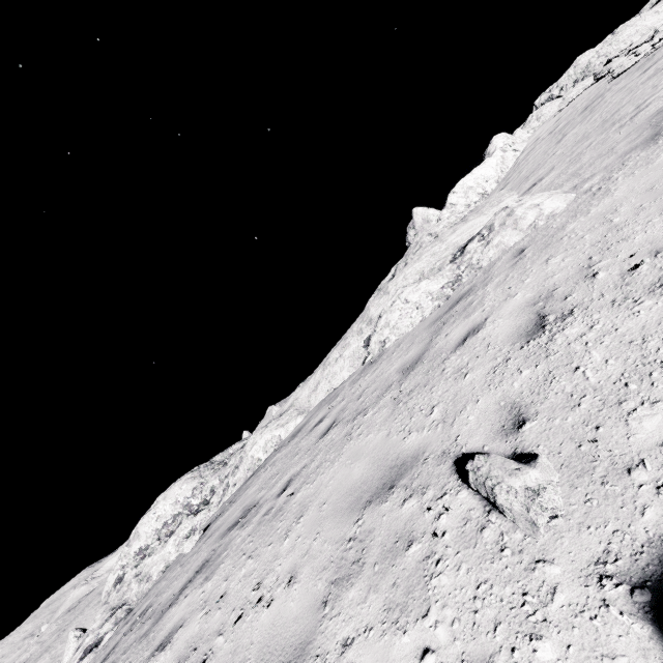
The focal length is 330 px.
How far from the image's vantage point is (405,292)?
335 inches

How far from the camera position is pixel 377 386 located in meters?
6.16

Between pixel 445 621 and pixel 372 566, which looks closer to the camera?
pixel 445 621

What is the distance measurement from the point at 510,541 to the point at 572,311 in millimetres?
2468

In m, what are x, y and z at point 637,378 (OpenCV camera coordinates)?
(2.16, 0.33, 2.34)

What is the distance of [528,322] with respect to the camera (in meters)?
3.80

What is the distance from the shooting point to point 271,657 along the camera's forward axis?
2768 mm

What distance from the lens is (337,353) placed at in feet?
35.7

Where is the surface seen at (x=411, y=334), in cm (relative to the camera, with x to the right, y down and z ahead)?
(176, 6, 728)

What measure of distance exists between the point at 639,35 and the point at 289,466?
232 feet

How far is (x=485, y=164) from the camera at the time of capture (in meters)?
18.2

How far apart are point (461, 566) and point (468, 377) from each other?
2.07 meters

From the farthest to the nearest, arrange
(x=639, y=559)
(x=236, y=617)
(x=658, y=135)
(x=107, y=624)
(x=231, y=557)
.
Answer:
(x=107, y=624) → (x=658, y=135) → (x=231, y=557) → (x=236, y=617) → (x=639, y=559)

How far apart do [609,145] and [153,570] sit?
15787 millimetres

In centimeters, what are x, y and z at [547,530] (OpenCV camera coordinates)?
(123, 114, 189)

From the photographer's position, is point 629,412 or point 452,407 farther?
point 452,407

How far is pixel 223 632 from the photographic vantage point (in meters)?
3.55

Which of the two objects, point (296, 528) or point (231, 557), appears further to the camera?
point (231, 557)

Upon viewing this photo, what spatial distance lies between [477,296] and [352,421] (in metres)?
3.06

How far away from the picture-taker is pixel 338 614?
102 inches

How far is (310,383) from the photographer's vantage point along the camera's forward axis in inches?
457

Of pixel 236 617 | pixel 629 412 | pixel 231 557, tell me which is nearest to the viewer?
pixel 629 412

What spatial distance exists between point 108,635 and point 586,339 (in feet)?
38.4
